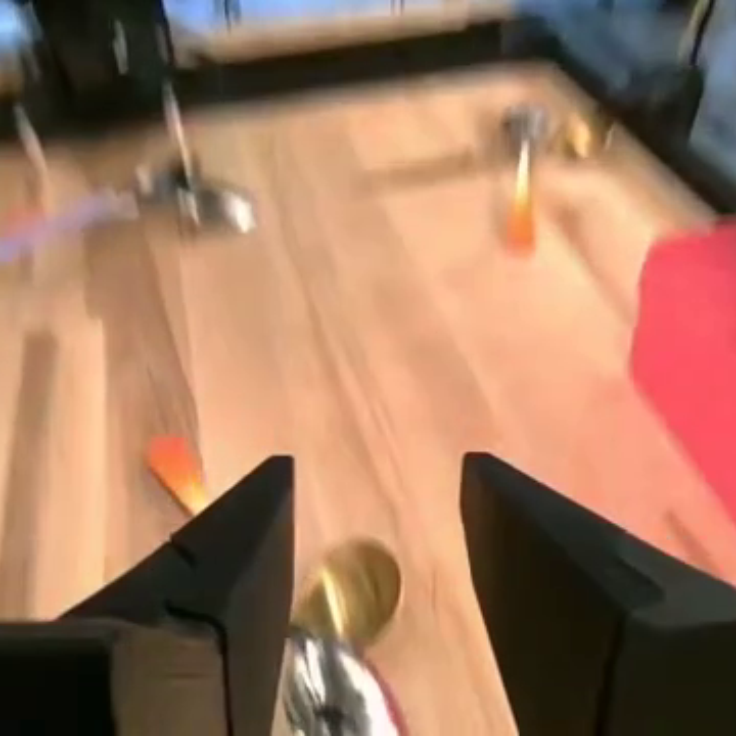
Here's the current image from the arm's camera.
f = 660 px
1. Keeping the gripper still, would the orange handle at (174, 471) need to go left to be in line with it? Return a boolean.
false
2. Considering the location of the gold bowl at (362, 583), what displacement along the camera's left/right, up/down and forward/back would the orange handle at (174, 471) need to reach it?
right by 8.0cm, then down by 3.4cm, then back by 5.0cm
